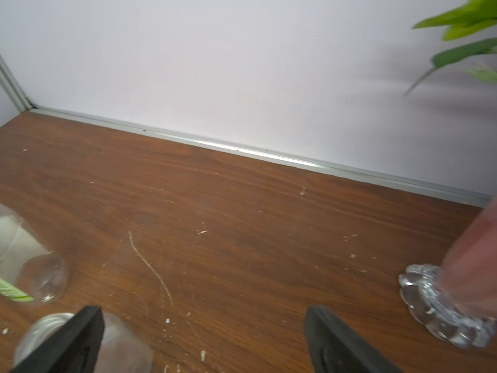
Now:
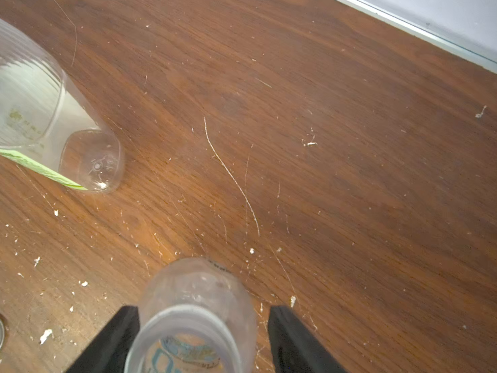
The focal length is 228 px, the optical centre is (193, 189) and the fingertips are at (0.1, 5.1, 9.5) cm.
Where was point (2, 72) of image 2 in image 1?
out of view
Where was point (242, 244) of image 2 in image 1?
[160, 317]
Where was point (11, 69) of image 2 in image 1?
out of view
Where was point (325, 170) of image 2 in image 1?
[215, 247]
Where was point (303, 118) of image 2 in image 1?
[196, 217]
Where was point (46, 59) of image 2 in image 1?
[12, 214]
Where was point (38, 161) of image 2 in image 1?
out of view
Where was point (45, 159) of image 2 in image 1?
[2, 275]
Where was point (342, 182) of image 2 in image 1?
[227, 252]
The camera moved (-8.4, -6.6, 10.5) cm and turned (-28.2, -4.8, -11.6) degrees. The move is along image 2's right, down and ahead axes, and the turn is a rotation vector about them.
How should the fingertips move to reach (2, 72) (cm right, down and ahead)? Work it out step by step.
In image 1: out of view, so can't triangulate
Depth ≈ 11.6 cm
Right of the camera ≈ -9.8 cm
Down from the camera ≈ -5.6 cm
Offset = (right, down, depth) - fingertips = (-9.8, -5.6, 11.6) - (0.1, 5.1, 9.5) = (-9.9, -10.7, 2.1) cm
Between the fingers? no
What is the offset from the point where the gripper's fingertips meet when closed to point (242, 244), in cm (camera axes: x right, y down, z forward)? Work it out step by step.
In image 1: (160, 317)
Lens distortion: small
With the camera's turn undone = (160, 317) rotated by (28.2, 4.8, 11.6) degrees = (171, 188)
Disparity in x = 171 - 242 = -71 px
Pixels from centre = 171 - 193 = -22 px
Depth = (focal length · move right - pixels from centre · move ahead) / disparity = (228 · (-8.4) - (-22) · 10.5) / (-71) = (-1915.2 - (-231)) / (-71) = -1684.2 / (-71) = 23.7 cm
Right of the camera ≈ 5.1 cm
Down from the camera ≈ 5.4 cm
Offset = (right, down, depth) - fingertips = (5.1, 5.4, 23.7) - (0.1, 5.1, 9.5) = (5.0, 0.3, 14.2) cm
Between the fingers? no
